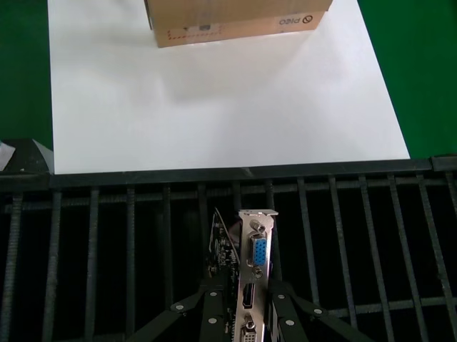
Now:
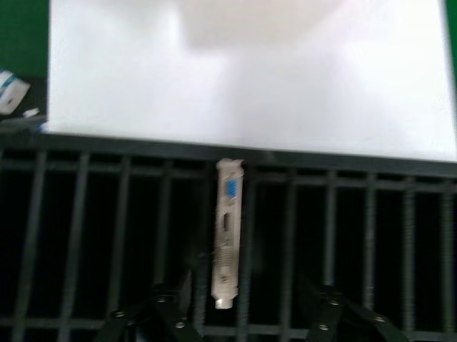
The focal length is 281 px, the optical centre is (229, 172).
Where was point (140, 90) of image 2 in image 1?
[135, 138]
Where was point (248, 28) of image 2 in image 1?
[219, 79]
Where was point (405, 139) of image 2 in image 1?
[361, 151]
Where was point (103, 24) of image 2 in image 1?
[99, 88]
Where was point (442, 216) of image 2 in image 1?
[393, 204]
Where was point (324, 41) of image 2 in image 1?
[282, 82]
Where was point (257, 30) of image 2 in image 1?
[227, 79]
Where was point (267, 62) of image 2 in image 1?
[239, 103]
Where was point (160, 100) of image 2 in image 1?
[153, 145]
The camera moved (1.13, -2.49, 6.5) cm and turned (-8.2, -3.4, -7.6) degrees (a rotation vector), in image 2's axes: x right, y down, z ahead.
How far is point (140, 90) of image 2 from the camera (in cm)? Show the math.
Same point in image 1: (135, 138)
Lens distortion: small
Without the rotation = (135, 138) rotated by (8.2, 3.4, 7.6) degrees = (159, 86)
Shift in x = 159 - 140 = 19 px
Pixels from centre = 159 - 229 = -70 px
Depth = (focal length × move right - pixels from centre × move ahead) / shift = (281 × 1.13 - (-70) × 6.5) / 19 = (317.53 - (-455)) / 19 = 772.53 / 19 = 40.7 cm
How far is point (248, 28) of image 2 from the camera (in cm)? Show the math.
Same point in image 1: (219, 79)
Lens distortion: small
Without the rotation = (219, 79) rotated by (8.2, 3.4, 7.6) degrees = (251, 32)
Shift in y = 32 - 28 = 4 px, too small to triangulate
Depth ≈ 42.1 cm
